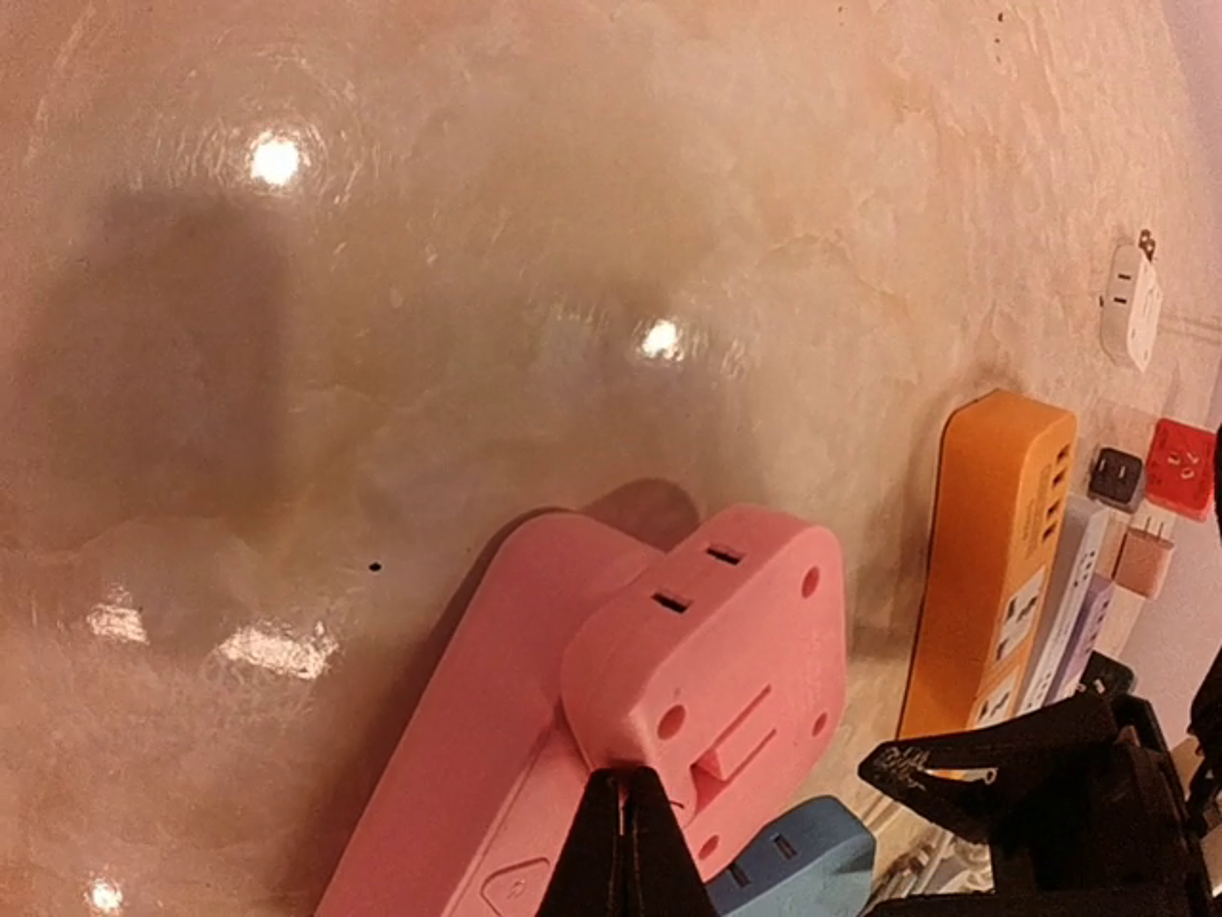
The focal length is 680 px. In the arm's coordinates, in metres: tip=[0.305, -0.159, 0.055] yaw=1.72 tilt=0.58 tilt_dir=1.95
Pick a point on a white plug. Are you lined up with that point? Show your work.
White plug: at (1135, 295)
Going straight down, the gripper lands at: (585, 755)
Gap right in the image ≈ 0.320 m
Gap up in the image ≈ 0.066 m
Image right, in the arm's axes = (cos(yaw), sin(yaw)) = (cos(1.72), sin(1.72)) = (-0.149, 0.989)
Image up, in the arm's axes = (-sin(yaw), cos(yaw)) = (-0.989, -0.149)
Move = gap right × image right + gap up × image up = 0.320 × (-0.149, 0.989) + 0.066 × (-0.989, -0.149) = (-0.113, 0.307) m
New position = tip + move = (0.305, -0.159) + (-0.113, 0.307) = (0.192, 0.148) m
Distance to move = √((-0.113)² + 0.307²) = 0.327 m
Lined up (within 0.02 m)? 0.327 ≥ 0.02, so no
